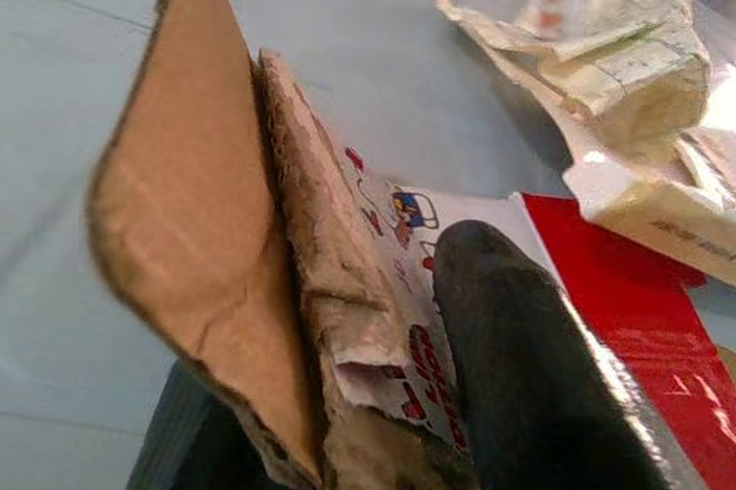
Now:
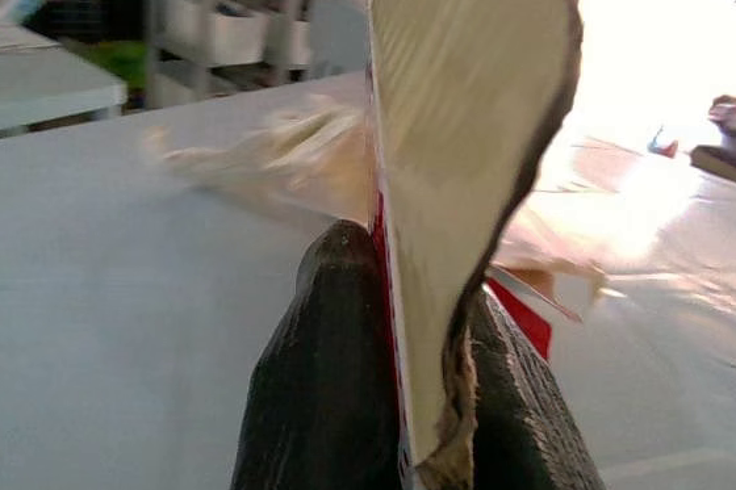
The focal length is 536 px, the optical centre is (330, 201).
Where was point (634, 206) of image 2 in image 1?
out of view
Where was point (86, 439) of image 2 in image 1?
hidden
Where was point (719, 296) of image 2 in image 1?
out of view
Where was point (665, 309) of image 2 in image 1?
out of view
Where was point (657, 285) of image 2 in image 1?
out of view
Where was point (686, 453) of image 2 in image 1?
out of view
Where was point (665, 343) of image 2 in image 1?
out of view
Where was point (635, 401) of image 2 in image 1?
out of view
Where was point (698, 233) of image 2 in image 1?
out of view
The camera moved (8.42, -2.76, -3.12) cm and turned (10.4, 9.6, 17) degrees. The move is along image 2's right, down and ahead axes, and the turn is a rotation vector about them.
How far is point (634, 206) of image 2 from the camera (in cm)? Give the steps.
In image 1: out of view, so can't triangulate
Depth ≈ 43.0 cm
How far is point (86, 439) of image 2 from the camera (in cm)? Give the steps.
In image 1: hidden, so can't triangulate
Depth ≈ 15.1 cm
